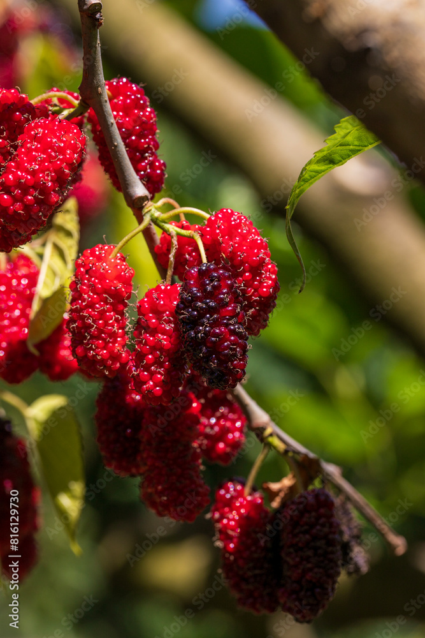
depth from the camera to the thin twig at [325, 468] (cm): 19.9
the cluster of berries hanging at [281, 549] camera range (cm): 19.1
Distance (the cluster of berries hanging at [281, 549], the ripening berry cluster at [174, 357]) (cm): 5.4
